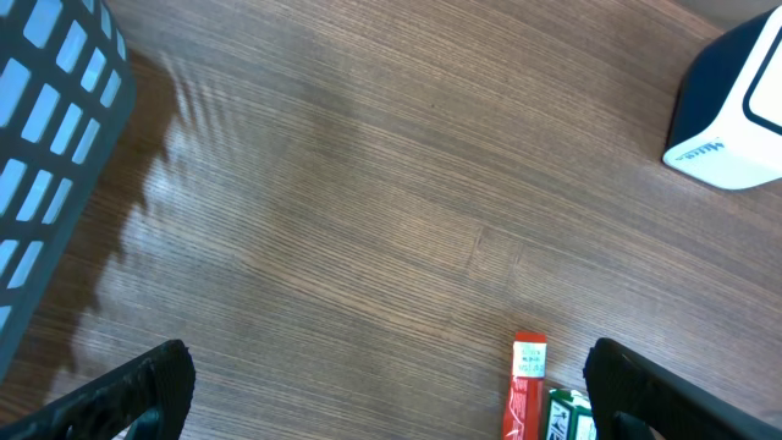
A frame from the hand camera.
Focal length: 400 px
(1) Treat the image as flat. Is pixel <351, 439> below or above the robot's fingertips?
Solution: Below
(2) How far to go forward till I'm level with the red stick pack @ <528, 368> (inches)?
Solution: 6.0 in
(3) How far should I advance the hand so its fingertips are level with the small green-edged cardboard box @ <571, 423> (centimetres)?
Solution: 11.3 cm
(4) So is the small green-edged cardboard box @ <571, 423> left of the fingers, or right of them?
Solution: Right
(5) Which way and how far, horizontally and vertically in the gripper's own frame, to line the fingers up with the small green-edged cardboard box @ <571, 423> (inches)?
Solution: Right: 4.9 in and down: 6.9 in
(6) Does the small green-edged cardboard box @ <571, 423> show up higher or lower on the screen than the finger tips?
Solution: Lower
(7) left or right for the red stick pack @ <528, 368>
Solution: Right
